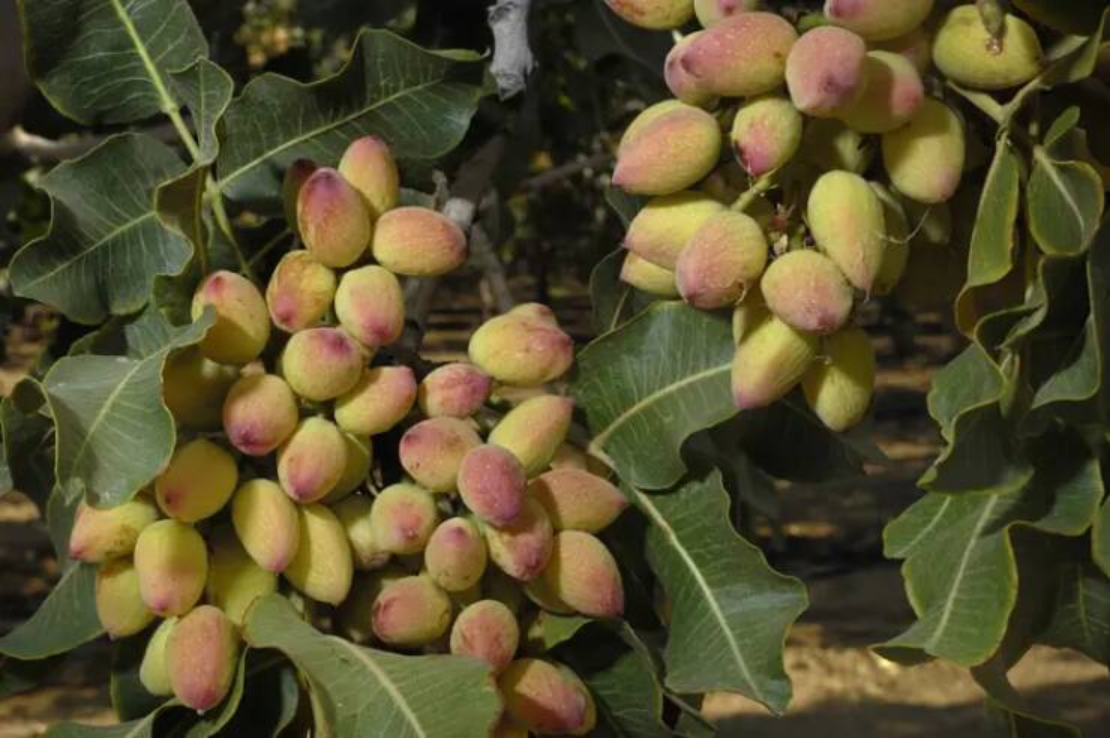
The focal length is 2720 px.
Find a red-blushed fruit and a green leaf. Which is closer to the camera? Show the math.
Red-blushed fruit: at (201, 657), depth ≈ 56.7 cm
Green leaf: at (347, 111), depth ≈ 63.2 cm
Depths: 56.7 < 63.2
Closer to the camera: red-blushed fruit
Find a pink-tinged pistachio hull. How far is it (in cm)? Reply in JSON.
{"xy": [741, 54], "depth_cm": 56.0}
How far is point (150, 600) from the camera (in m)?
0.571
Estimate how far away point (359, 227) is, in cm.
59.0
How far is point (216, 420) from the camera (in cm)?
58.3
